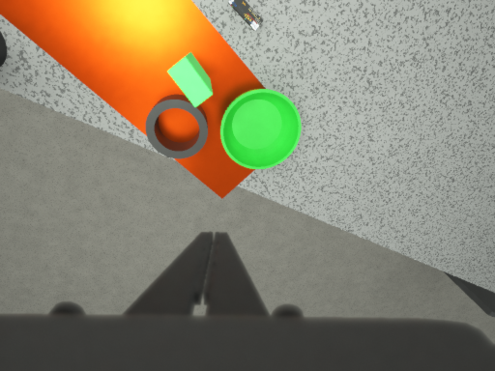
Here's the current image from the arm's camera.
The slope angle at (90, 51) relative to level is 0 degrees.
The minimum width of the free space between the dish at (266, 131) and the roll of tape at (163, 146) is 22 millimeters.
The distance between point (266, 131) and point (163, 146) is 196 millimeters.
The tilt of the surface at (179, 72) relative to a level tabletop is 0 degrees.
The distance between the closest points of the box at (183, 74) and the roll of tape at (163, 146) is 20 millimeters.
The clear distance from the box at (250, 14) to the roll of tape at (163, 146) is 154 millimeters.
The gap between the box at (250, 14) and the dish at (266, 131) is 91 millimeters.
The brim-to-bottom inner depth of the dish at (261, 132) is 44 millimeters.
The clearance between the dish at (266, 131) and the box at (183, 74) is 47 millimeters.
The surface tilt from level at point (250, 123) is 0 degrees.
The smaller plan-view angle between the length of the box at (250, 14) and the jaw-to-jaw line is 41 degrees.
